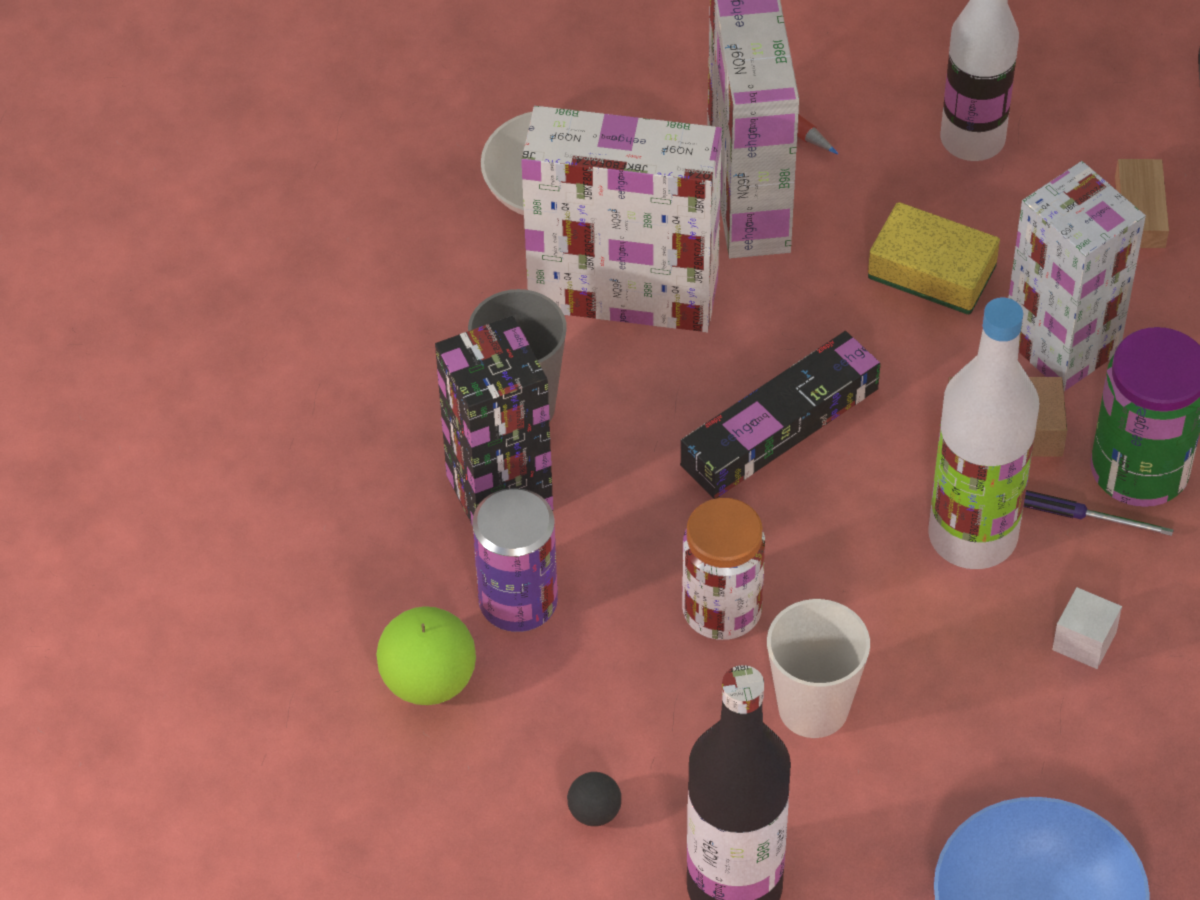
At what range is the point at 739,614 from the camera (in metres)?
2.73

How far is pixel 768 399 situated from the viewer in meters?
2.85

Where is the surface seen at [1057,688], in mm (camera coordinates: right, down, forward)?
(374, 195, 2728)

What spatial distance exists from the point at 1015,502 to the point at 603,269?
0.42 meters

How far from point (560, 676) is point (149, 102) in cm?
73.9

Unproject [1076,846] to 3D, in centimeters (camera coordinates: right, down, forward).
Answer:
(37.4, 31.1, 262.1)

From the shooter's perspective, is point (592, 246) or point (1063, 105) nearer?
point (592, 246)

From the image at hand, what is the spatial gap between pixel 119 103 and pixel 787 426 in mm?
731

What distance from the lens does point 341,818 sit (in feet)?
8.75

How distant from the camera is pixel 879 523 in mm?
2825

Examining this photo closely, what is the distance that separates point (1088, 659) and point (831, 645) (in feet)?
0.71

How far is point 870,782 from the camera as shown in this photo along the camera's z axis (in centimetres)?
267.9

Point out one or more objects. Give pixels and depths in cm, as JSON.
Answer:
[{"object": "block", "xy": [1145, 196], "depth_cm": 299.6}, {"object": "sponge", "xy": [933, 258], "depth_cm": 294.0}]

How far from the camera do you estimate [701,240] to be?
2841 millimetres

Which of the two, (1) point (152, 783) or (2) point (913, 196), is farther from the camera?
(2) point (913, 196)

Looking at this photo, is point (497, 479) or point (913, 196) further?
point (913, 196)

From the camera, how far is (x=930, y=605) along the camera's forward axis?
277.6 cm

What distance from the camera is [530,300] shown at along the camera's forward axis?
2.83 metres
